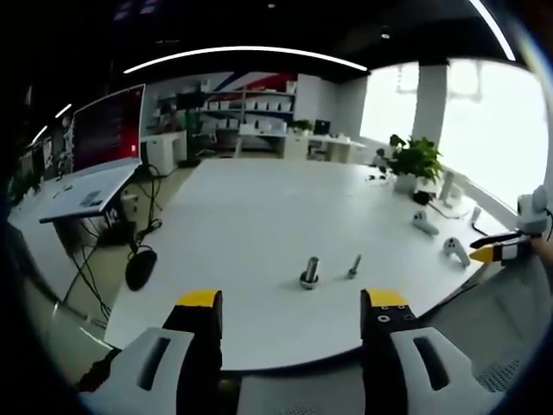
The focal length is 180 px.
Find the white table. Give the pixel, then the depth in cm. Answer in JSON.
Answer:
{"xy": [259, 216], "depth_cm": 54.2}

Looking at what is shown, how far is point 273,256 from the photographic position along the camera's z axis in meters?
0.401

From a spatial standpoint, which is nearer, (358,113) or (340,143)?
(340,143)

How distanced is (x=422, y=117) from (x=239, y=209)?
10.297 ft

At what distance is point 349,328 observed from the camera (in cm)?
25.3

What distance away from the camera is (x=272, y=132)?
3018mm

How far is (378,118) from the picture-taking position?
132.20 inches

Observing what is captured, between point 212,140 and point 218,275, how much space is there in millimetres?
4833

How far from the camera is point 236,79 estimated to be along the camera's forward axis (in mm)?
4360

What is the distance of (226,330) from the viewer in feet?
0.766

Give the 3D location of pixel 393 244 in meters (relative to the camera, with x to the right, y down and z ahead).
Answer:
(0.311, 0.099, 0.474)

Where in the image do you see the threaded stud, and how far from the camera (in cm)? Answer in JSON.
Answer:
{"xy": [309, 271], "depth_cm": 31.7}

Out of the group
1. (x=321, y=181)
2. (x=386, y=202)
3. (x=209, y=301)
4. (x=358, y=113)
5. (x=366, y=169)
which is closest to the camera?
(x=209, y=301)

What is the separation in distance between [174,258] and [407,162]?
3.586 feet

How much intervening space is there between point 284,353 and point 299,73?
6289 millimetres

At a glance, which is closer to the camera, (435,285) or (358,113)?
(435,285)

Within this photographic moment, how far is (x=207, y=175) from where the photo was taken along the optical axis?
0.819 metres

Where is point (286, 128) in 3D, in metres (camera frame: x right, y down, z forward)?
(-0.043, -1.586, 3.275)

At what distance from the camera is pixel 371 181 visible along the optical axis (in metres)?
1.015

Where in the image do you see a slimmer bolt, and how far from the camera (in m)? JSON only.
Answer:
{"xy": [355, 266], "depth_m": 0.347}
